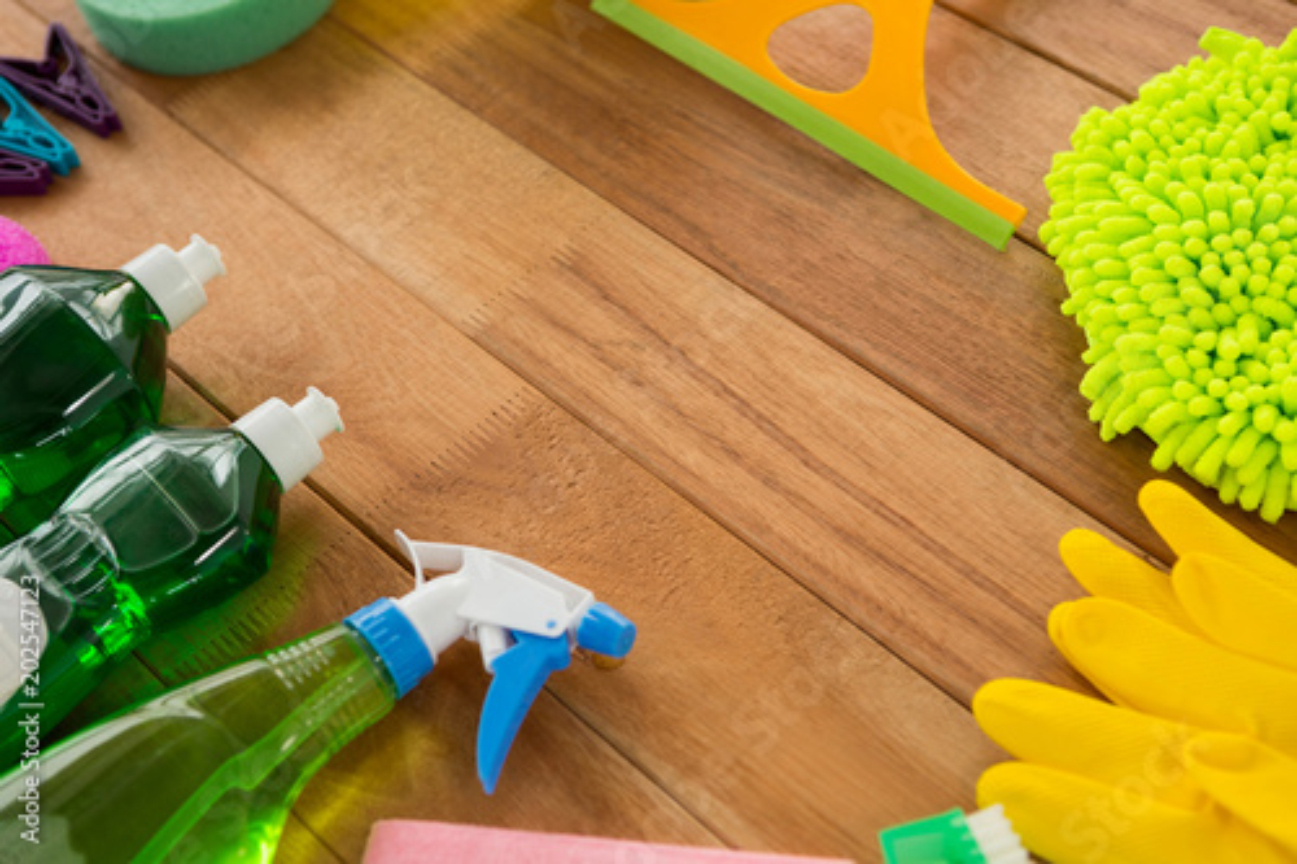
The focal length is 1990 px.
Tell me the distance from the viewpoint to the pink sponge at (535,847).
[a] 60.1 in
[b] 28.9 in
[b]
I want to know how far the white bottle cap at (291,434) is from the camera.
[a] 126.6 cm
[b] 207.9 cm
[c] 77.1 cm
[c]
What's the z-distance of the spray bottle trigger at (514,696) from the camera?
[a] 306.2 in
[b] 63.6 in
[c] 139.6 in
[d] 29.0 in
[d]
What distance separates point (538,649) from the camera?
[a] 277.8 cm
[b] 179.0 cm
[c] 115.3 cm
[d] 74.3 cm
[d]
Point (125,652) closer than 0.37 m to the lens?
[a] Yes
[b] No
[b]
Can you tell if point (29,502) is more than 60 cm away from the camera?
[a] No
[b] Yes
[b]
